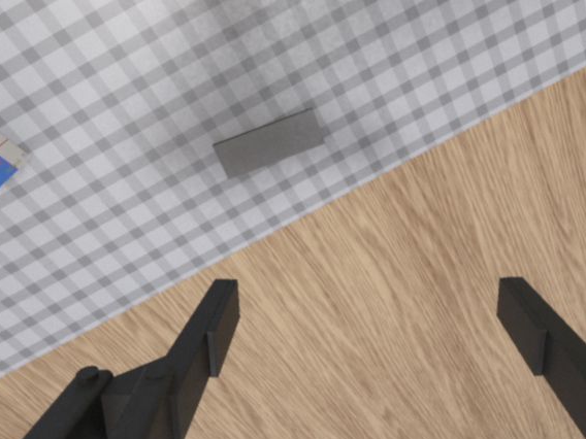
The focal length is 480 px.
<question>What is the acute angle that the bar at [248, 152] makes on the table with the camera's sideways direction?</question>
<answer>20°.</answer>
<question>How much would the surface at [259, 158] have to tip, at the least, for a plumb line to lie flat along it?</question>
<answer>90°.</answer>
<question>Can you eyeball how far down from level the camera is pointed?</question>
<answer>60°.</answer>
